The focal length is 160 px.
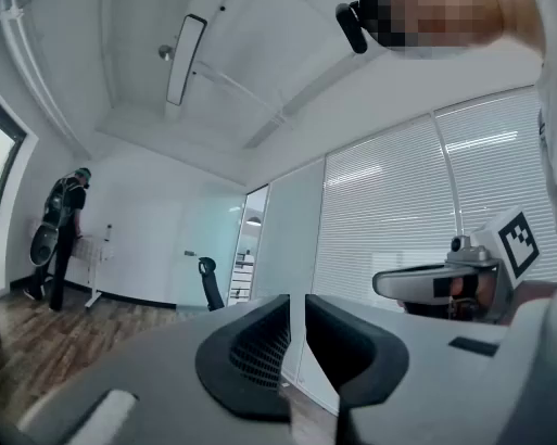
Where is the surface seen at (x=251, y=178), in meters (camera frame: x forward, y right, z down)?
(3.260, -0.560, -0.893)

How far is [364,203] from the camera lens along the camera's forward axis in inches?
47.87

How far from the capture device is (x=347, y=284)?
46.04 inches

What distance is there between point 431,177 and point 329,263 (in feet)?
3.411

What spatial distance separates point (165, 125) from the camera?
254.1cm

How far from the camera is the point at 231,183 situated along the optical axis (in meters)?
3.242

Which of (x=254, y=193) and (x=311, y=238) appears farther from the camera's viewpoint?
(x=254, y=193)

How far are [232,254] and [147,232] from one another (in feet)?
5.117

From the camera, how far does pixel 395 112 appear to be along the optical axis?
1068 mm

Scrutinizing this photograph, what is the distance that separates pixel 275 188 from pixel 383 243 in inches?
69.32

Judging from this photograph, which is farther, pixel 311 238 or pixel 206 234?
pixel 206 234

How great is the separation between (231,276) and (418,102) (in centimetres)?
366.9

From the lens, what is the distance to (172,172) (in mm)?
2614

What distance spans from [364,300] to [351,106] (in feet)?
6.465

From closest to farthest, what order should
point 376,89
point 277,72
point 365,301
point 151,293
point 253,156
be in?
1. point 365,301
2. point 376,89
3. point 277,72
4. point 151,293
5. point 253,156

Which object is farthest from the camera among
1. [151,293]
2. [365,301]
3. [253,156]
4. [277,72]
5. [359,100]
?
[253,156]

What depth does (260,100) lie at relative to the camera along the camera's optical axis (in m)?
1.838

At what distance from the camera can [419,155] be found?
0.888 metres

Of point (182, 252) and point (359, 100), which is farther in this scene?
point (182, 252)

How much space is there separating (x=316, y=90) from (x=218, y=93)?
1591 mm

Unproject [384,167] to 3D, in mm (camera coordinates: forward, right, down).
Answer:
(1115, 850, -439)

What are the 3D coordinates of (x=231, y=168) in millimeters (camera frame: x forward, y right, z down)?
(3288, -988, -1116)

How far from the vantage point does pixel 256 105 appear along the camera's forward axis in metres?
2.056
